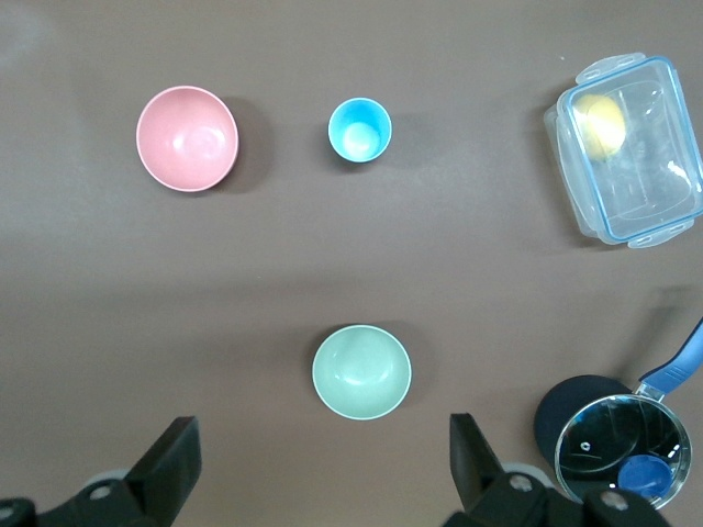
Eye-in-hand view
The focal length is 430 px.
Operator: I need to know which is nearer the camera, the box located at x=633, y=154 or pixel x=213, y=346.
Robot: Should be the box located at x=633, y=154.
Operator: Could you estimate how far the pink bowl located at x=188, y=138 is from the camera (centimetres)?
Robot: Roughly 59.0 centimetres from the viewpoint.
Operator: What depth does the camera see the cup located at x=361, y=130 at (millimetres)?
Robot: The cup located at x=361, y=130 sits about 585 millimetres away.
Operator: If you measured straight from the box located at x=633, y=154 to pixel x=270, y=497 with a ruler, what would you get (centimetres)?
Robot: Roughly 71.4 centimetres in a straight line.
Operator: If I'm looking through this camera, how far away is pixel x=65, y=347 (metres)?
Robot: Approximately 0.641 metres.
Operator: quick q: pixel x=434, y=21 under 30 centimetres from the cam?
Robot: No.
